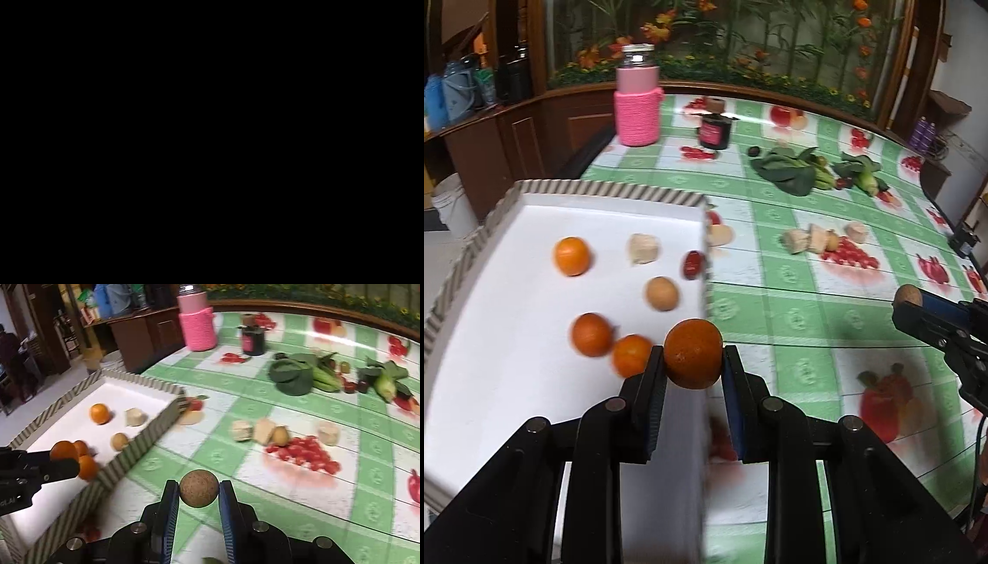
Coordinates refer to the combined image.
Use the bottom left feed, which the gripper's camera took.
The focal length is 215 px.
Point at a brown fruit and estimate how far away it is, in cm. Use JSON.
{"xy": [199, 488], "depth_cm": 11.2}
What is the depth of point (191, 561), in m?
0.164
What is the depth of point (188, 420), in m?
0.313
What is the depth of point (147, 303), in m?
1.369
